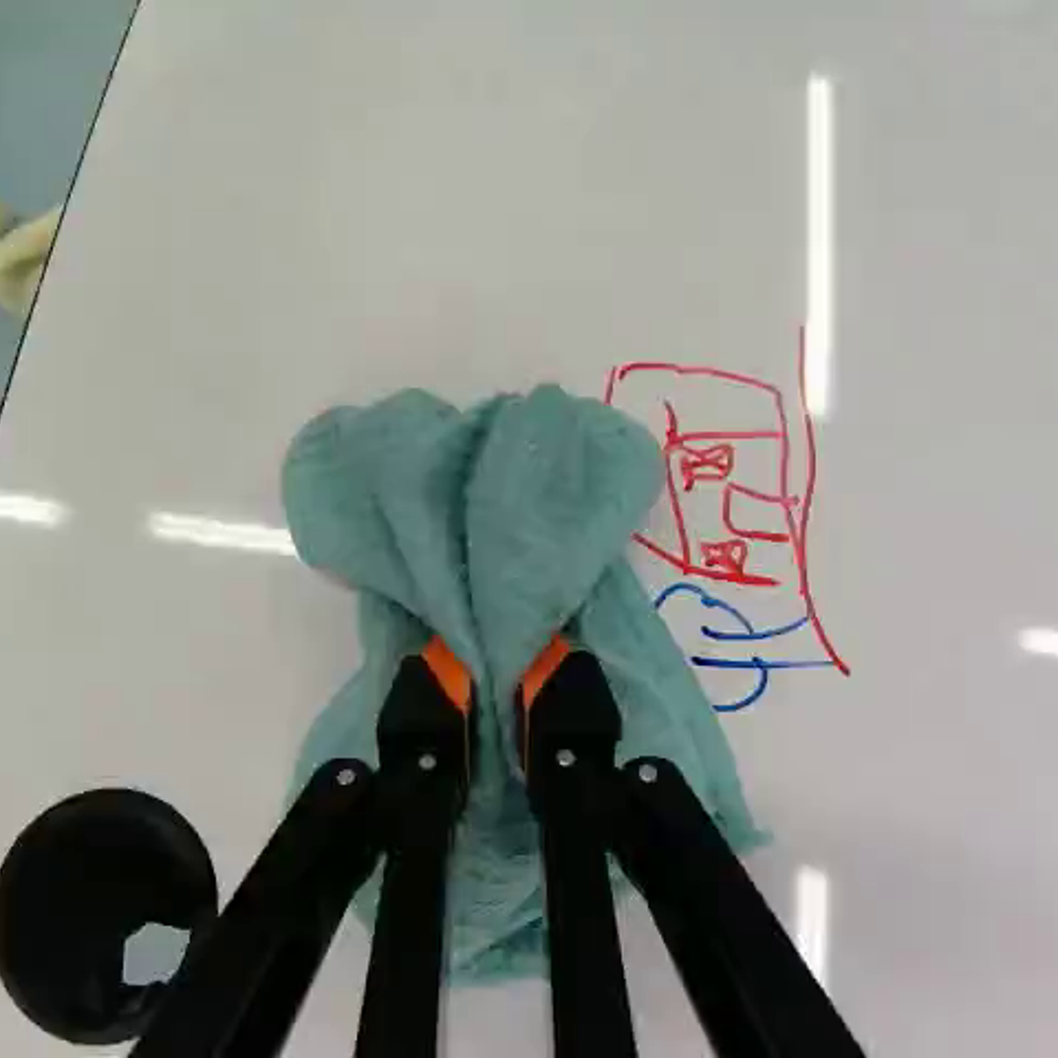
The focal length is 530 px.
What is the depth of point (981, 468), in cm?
22.8
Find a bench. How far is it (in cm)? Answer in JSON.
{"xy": [1001, 884], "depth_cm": 19.1}
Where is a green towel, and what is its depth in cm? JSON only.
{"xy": [527, 497], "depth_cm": 18.1}
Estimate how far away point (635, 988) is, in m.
0.186
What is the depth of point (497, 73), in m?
0.274
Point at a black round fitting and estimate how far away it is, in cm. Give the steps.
Location: (65, 913)
Edge pixels: (26, 1017), (162, 803)
Apparent span = sqrt((162 - 26)^2 + (1017 - 803)^2) = 254 px
Real span ≈ 9.0 cm
Distance = focal length * real span / apparent span = 530 * 9.0 / 254 = 18.8 cm
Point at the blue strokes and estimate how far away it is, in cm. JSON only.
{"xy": [759, 664], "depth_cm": 21.3}
